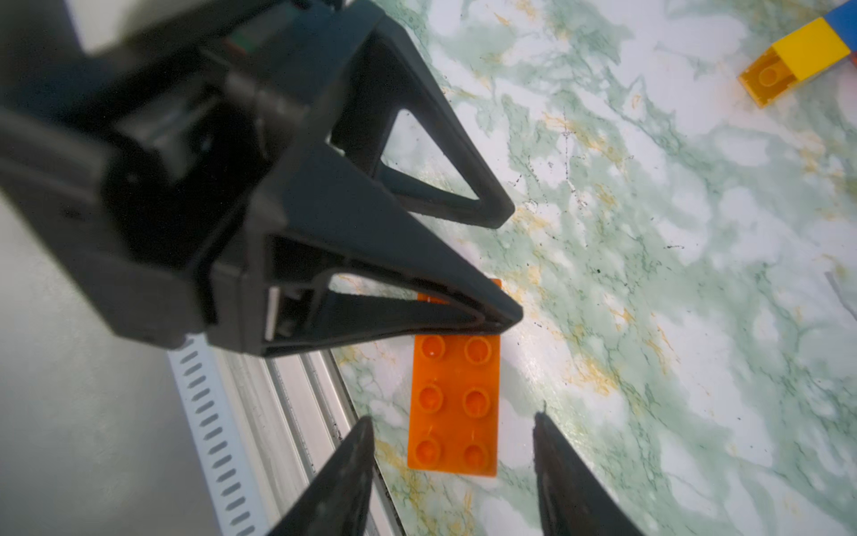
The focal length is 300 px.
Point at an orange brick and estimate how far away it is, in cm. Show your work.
Pixel: (456, 362)
Opposite edges: (411, 403), (497, 405)
Apparent size = √((497 - 411)² + (405 - 403)²) = 86 px
True size ≈ 3.0 cm
Distance from the camera = focal length × true size / apparent size = 300 × 3.0 / 86 = 10.5 cm
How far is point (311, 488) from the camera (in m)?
0.07
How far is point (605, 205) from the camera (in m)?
0.24
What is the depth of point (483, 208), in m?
0.13
